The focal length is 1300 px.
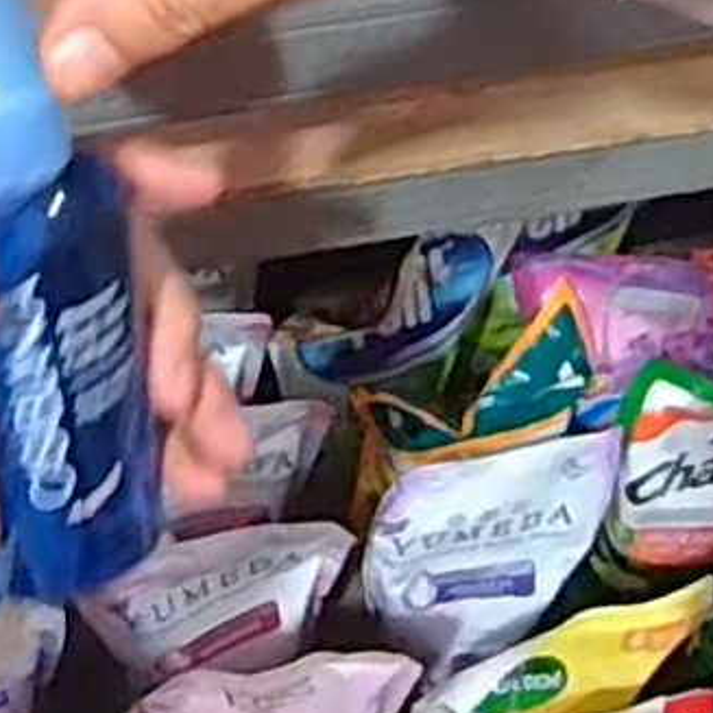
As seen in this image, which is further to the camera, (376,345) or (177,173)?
(376,345)

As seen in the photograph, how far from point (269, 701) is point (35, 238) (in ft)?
1.29

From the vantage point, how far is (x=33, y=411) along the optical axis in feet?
0.84

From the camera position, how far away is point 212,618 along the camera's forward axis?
25.33 inches

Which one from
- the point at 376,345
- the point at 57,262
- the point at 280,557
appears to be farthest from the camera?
the point at 376,345

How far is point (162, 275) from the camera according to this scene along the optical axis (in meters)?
0.28

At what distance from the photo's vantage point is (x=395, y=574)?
666mm

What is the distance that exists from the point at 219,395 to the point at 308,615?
1.352 ft

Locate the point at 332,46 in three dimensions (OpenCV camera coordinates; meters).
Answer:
(-0.006, -0.081, 0.336)

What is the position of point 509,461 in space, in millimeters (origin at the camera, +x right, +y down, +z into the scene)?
(73, 50, 645)

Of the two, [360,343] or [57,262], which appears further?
[360,343]

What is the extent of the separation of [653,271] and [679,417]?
0.08m

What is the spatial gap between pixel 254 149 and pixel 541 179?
0.09 m

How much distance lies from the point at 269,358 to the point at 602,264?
0.18m

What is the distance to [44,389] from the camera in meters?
0.26

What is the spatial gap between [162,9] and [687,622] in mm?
470

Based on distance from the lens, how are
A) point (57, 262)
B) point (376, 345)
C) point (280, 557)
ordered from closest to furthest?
point (57, 262)
point (280, 557)
point (376, 345)

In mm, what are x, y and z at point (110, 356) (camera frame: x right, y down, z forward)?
(-51, 0, 263)

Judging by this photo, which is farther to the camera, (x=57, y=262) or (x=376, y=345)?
(x=376, y=345)

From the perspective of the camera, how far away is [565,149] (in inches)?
16.24

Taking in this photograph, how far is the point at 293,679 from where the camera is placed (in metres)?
0.59

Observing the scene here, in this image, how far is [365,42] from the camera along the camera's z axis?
33.9 cm

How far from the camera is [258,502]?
26.84 inches
